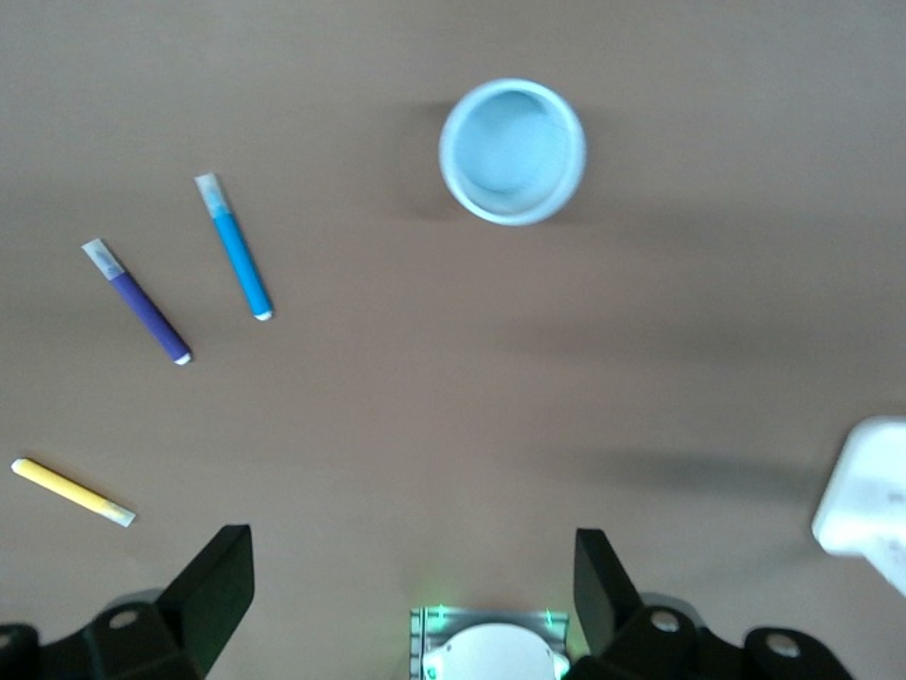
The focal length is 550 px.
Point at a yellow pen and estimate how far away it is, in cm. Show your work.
Location: (71, 490)
Edge pixels: (15, 462), (132, 522)
Apparent size = sqrt((132 - 15)**2 + (522 - 462)**2) = 131 px
Actual size ~ 13.4 cm
Depth = focal length * actual size / apparent size = 550 * 13.4 / 131 = 56.3 cm
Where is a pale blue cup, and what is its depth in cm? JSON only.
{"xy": [510, 150], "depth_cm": 44.3}
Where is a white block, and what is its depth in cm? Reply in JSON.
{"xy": [871, 502], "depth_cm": 56.5}
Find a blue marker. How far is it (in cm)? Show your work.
Location: (237, 248)
Edge pixels: (204, 175), (267, 319)
Apparent size = sqrt((267 - 204)**2 + (319 - 175)**2) = 157 px
Actual size ~ 13.3 cm
Depth = focal length * actual size / apparent size = 550 * 13.3 / 157 = 46.6 cm
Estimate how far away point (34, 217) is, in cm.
47.6
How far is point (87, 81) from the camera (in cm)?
43.0
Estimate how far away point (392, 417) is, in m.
0.56
